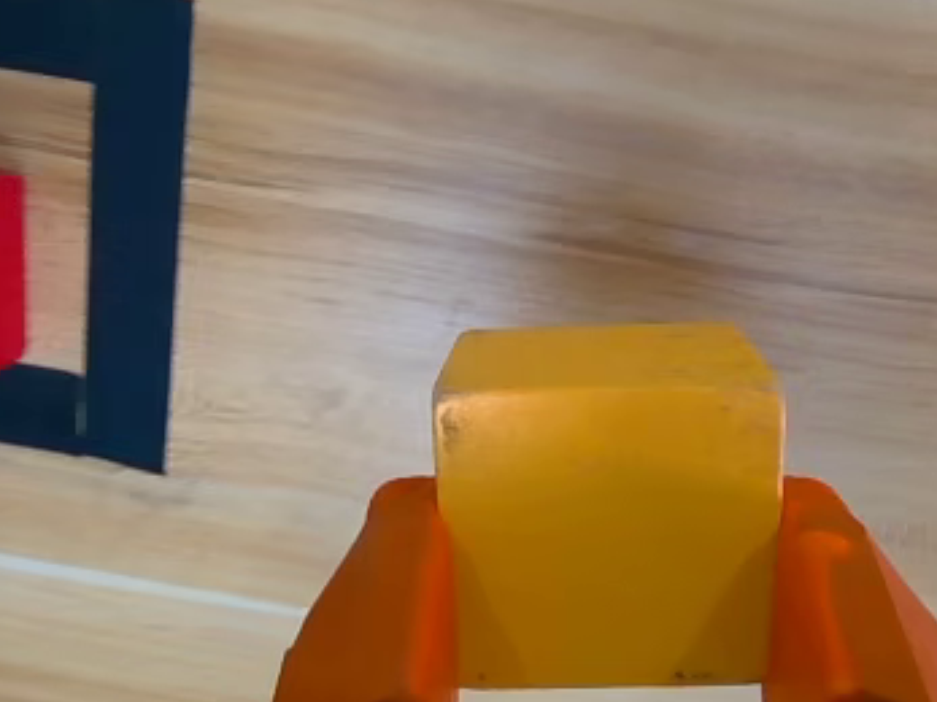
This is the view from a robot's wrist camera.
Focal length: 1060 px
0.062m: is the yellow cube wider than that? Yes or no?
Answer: No.
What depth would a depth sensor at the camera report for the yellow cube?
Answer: The yellow cube sits about 0.124m away.
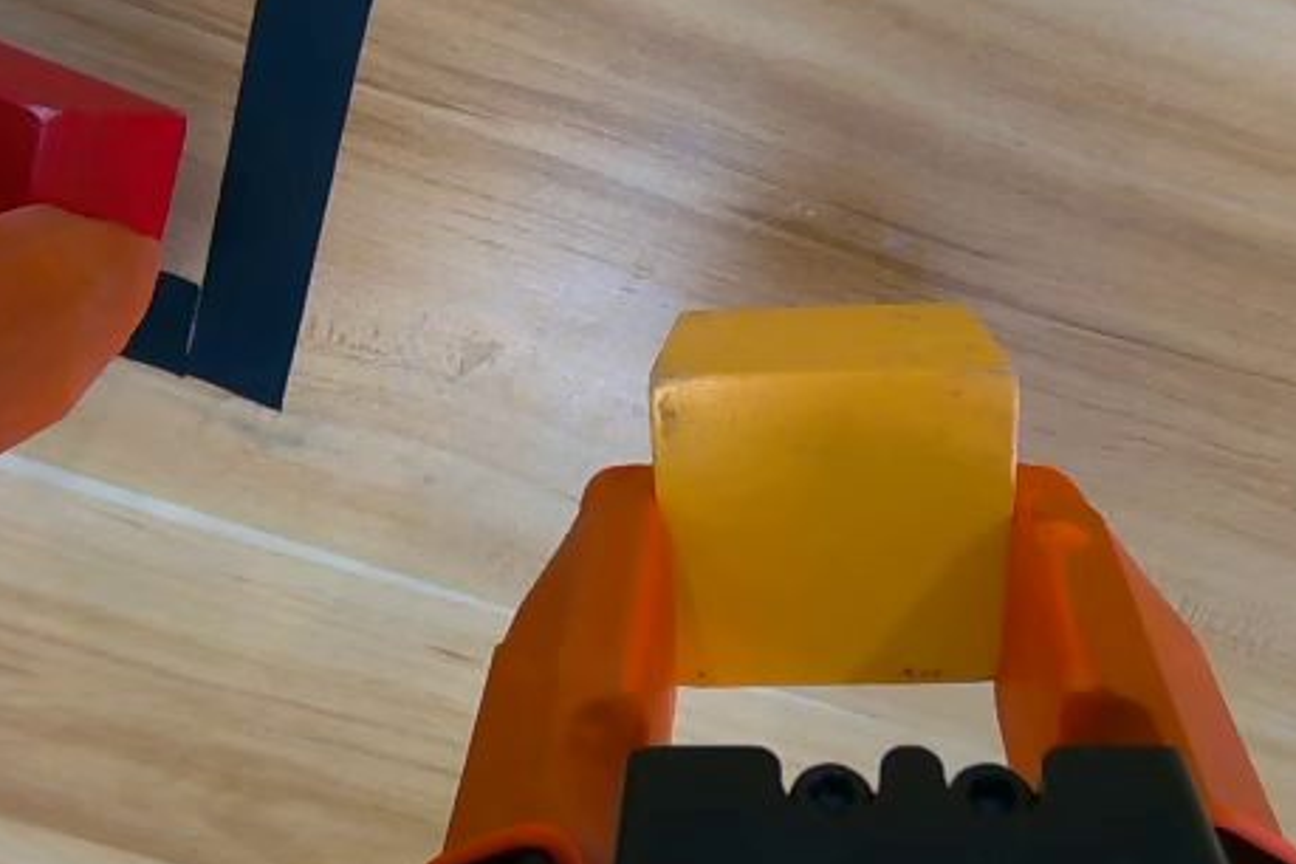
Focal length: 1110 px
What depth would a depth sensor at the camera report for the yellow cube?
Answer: The yellow cube sits about 0.125m away.
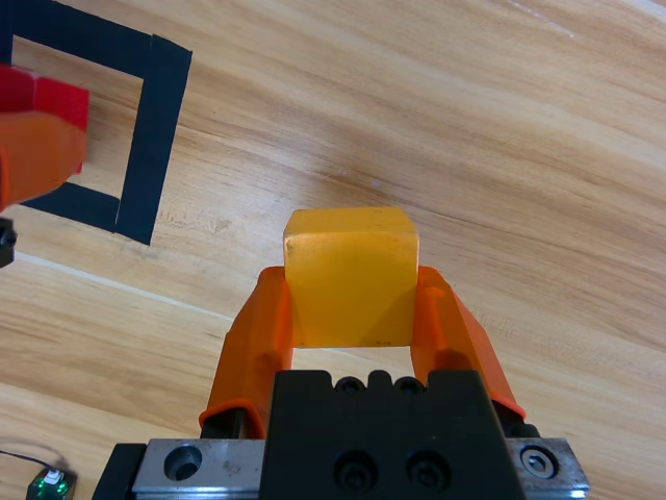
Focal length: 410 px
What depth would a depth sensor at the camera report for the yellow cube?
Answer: The yellow cube sits about 0.125m away.
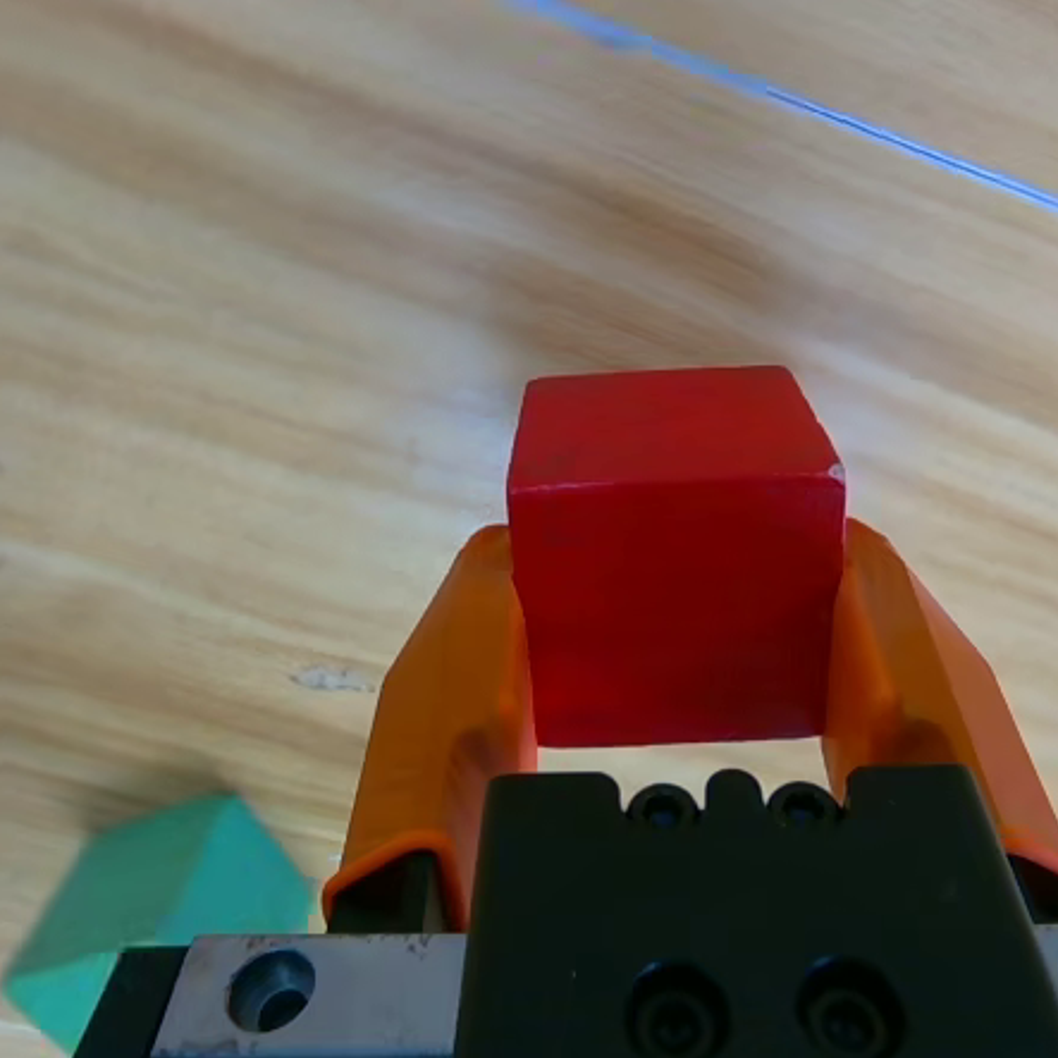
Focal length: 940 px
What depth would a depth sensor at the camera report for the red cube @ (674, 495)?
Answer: The red cube @ (674, 495) sits about 0.108m away.
